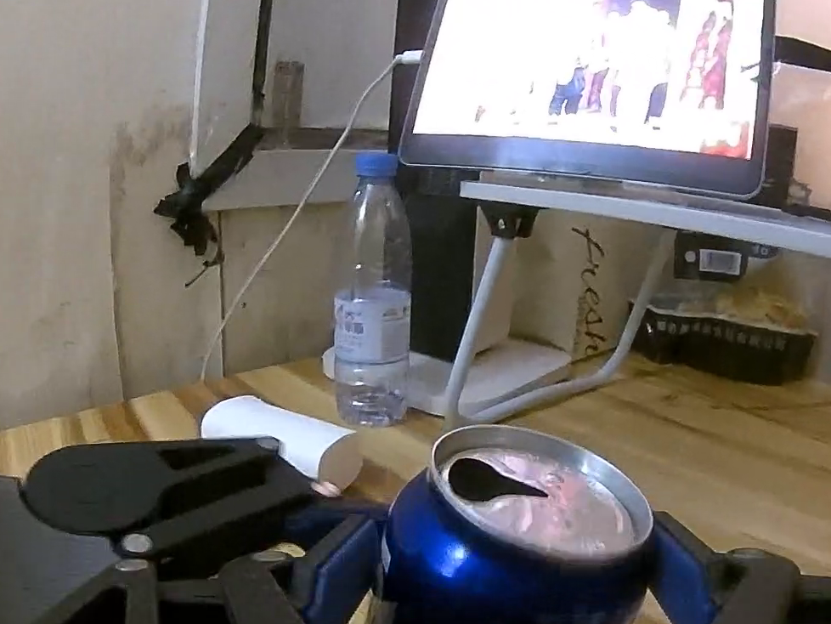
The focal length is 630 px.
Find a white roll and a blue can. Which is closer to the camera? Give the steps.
White roll: at (319, 448), depth ≈ 40.2 cm
Blue can: at (517, 552), depth ≈ 11.8 cm
Comparison: 11.8 < 40.2
Answer: blue can
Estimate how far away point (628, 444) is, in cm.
53.1
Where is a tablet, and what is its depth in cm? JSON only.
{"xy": [630, 68], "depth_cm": 36.5}
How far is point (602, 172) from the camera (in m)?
0.370
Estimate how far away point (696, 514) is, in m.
0.425
